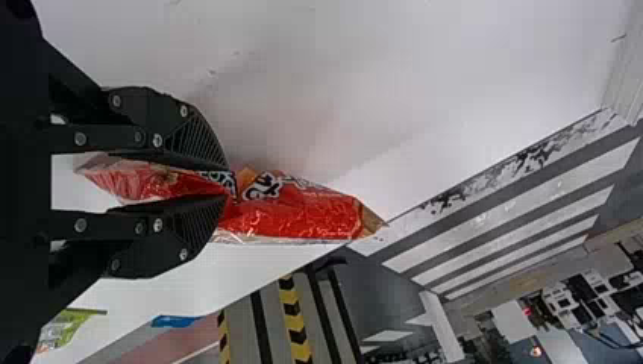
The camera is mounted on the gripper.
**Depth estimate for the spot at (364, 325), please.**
531.8 centimetres

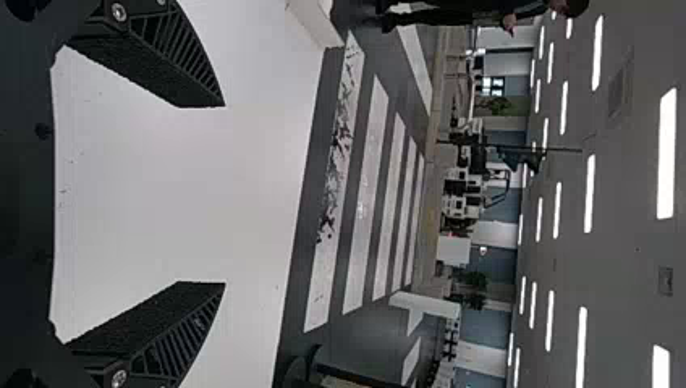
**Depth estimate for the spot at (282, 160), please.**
58.1 centimetres

